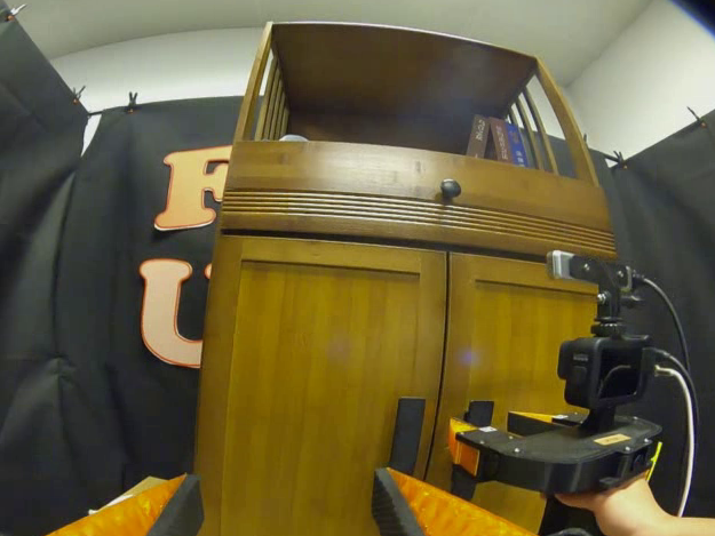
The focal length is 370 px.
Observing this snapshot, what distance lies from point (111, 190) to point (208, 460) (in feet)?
3.200

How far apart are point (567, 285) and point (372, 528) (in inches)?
17.39

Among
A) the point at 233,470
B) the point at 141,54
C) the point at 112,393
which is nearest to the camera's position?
the point at 233,470

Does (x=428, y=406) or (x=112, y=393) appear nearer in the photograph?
(x=428, y=406)

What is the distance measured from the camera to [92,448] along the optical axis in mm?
709

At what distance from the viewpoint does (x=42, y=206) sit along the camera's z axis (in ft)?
2.410

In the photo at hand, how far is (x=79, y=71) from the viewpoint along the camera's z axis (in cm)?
97.8

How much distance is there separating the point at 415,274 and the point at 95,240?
930mm

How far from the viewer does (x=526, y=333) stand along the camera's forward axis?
1.374 feet

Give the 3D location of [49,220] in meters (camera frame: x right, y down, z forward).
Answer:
(-0.846, -0.192, 0.757)

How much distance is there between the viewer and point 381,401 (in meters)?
0.392

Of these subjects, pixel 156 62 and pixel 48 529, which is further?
pixel 156 62

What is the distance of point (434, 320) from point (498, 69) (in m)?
0.694

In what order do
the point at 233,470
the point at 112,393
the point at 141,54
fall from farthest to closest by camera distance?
the point at 141,54 → the point at 112,393 → the point at 233,470

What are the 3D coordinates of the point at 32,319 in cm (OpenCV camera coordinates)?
(-82.6, 12.3, 65.8)

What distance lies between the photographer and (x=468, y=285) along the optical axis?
433mm

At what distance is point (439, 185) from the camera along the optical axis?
0.451 meters

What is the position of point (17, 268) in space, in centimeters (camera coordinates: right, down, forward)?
(-85.2, -3.6, 63.7)

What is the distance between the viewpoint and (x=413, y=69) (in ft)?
2.429

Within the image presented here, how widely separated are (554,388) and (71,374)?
43.07 inches

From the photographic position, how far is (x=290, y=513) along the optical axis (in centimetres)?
35.0

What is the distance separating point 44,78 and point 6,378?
1.035 m

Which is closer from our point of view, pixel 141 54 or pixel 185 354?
pixel 185 354
